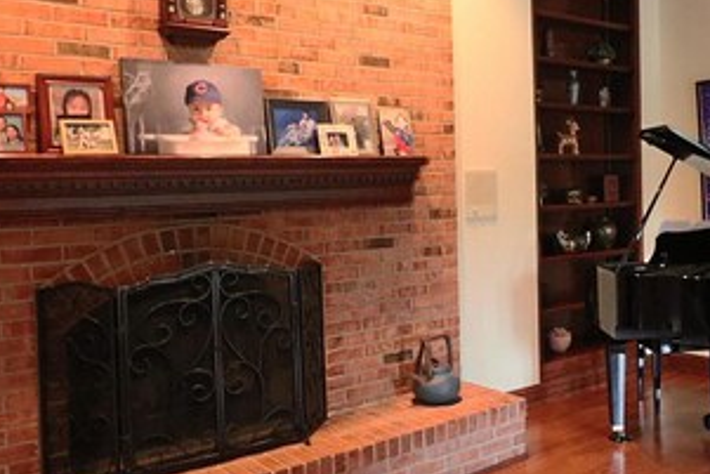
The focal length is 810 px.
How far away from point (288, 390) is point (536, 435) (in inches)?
58.0

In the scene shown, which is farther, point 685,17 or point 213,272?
point 685,17

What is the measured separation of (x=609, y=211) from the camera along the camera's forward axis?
554cm

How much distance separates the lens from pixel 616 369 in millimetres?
4115

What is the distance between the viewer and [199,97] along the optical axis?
11.4ft

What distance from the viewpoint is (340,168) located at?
3.70 meters

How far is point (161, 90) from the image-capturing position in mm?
3408

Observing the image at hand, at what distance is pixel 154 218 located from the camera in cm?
345

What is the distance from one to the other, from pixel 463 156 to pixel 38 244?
2.23m

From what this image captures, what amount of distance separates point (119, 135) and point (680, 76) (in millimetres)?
3933

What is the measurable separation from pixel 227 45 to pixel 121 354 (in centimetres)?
136

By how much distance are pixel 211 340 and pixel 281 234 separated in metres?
0.60

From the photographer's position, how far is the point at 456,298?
4.39 metres

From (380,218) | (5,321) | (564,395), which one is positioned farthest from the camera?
(564,395)

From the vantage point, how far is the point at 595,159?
17.4ft

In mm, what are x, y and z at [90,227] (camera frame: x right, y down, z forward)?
(-996, -43, 3345)

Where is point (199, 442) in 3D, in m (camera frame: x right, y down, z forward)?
(-0.60, 0.82, 3.42)

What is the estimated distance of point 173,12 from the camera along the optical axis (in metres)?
3.43

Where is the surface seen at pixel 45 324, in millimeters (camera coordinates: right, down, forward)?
(-1116, 316, 3244)

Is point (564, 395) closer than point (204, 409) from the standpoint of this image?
No

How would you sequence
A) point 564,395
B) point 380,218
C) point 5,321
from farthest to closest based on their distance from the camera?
point 564,395 > point 380,218 > point 5,321

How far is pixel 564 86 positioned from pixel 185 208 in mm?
2985

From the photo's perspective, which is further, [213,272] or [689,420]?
[689,420]
